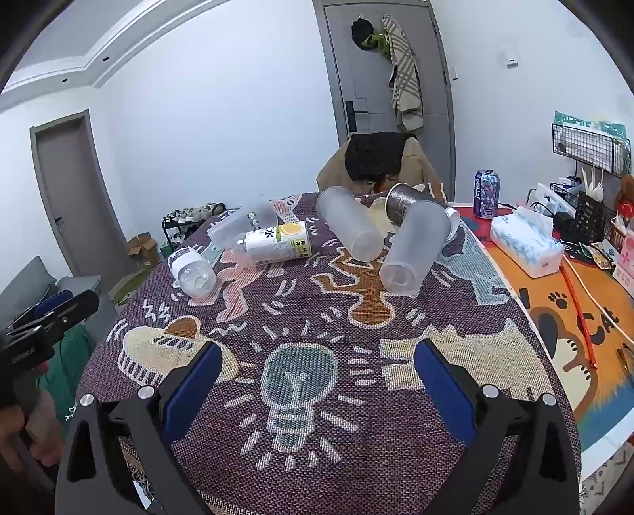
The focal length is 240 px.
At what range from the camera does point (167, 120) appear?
5.042 ft

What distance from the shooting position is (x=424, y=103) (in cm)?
131.8

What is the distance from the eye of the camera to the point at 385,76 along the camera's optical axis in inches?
49.63

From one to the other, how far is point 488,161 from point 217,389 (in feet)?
5.259

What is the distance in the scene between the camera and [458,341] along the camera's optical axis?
228 mm

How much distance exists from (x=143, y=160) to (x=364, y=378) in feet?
8.542

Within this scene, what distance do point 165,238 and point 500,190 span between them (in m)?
2.912

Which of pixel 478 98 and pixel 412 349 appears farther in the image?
pixel 478 98

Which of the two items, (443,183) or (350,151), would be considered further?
(443,183)

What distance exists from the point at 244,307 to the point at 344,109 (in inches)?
65.87

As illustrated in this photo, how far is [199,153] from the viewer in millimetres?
1722

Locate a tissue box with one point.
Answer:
(527, 245)

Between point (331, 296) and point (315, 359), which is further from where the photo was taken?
point (331, 296)

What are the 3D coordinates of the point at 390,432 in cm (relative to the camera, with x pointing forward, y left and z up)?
(16.8, -6.3, -13.7)

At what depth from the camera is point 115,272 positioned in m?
2.105

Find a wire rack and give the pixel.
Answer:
[591, 146]

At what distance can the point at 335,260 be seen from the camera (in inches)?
16.06

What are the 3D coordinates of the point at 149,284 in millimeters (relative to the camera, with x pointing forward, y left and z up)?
(407, 337, -27)

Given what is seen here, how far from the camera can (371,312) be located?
29.6cm
